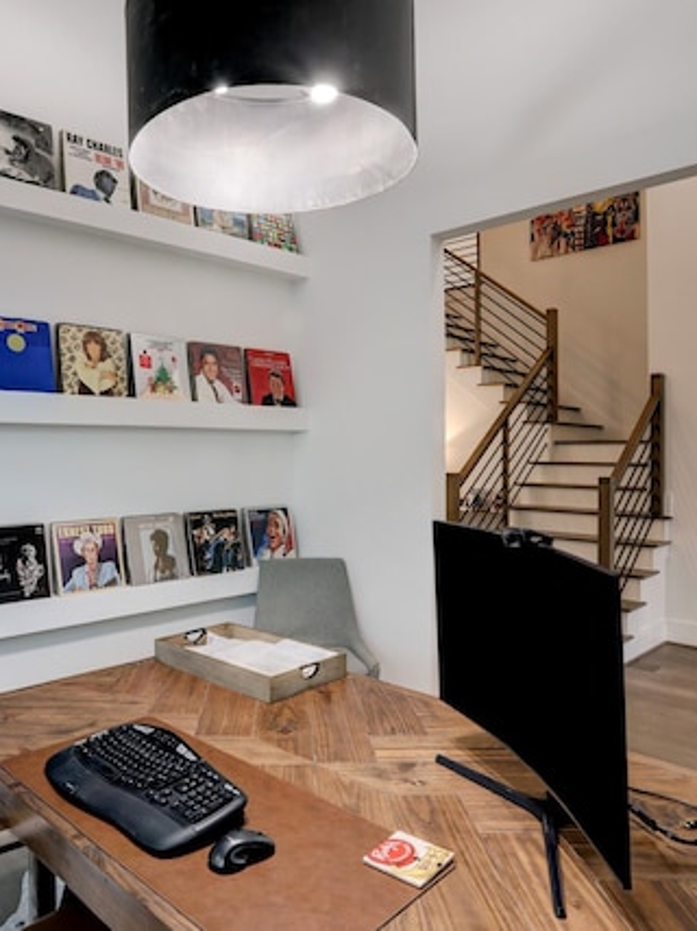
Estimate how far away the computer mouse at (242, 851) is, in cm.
100.4
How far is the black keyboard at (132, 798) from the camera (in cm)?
117.4
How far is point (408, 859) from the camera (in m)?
1.01
